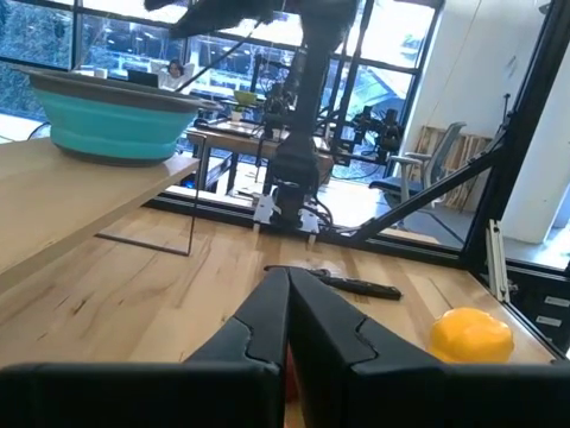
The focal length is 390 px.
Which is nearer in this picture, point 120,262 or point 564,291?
point 120,262

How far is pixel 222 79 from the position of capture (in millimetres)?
3437

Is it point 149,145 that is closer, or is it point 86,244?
point 149,145

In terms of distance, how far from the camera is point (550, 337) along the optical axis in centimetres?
78.4

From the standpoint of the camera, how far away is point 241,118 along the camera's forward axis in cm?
285.3

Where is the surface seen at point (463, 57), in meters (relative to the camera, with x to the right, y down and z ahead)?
(1.735, -1.524, 3.885)

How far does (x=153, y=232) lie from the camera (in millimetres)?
635

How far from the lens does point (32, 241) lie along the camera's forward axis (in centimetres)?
21.3

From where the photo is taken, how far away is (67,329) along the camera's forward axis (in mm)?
361

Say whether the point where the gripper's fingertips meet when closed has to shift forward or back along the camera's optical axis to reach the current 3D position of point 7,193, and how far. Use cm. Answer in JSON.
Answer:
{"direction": "forward", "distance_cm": 16.6}

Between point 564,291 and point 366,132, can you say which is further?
point 366,132

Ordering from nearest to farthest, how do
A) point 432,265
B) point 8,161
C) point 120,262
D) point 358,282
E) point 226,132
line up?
point 8,161 → point 120,262 → point 358,282 → point 432,265 → point 226,132

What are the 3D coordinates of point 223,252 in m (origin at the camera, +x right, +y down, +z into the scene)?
(-0.099, 0.062, 0.615)

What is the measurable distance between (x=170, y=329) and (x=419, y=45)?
4.13 meters

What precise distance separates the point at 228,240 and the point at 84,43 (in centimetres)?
401.1

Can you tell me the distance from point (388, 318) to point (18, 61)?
15.335 ft

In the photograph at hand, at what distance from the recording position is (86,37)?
370.8cm

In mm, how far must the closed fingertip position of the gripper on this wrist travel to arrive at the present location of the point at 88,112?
347

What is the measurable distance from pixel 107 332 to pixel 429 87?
163.44 inches

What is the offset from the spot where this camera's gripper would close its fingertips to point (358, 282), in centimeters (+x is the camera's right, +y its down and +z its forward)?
(10.6, 8.2, 47.4)

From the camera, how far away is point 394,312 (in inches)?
21.46

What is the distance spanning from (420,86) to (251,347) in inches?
169.45

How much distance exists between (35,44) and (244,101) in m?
2.57

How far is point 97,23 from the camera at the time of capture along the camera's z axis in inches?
144.51

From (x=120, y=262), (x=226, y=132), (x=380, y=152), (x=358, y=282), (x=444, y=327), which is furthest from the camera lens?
(x=380, y=152)

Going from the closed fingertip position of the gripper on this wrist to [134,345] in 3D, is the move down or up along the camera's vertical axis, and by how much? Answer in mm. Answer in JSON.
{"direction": "down", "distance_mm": 108}

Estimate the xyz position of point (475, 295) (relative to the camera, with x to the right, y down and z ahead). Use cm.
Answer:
(31.6, 13.6, 66.2)
